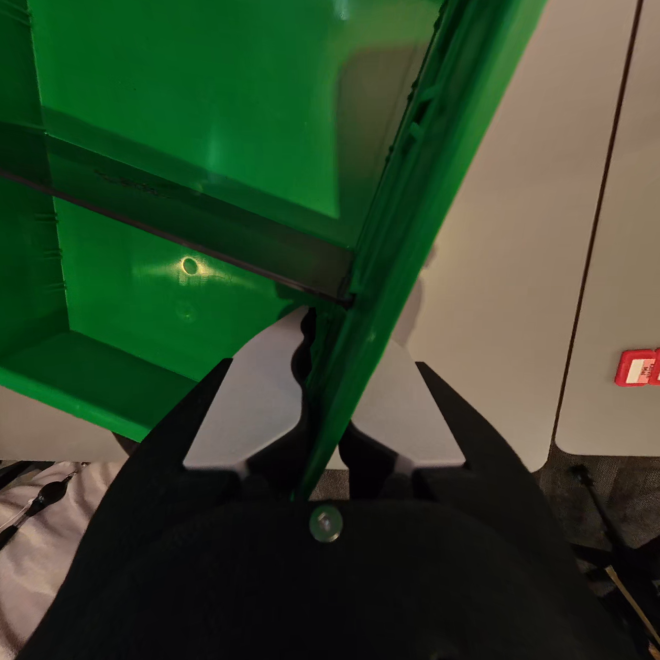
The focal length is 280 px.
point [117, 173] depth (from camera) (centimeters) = 13.4
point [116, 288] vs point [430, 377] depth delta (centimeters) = 9.5
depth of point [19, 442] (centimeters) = 41.4
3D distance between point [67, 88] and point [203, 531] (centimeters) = 21.0
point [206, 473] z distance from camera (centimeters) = 6.2
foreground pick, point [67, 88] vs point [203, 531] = point [203, 531]
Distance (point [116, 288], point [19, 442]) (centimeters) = 44.2
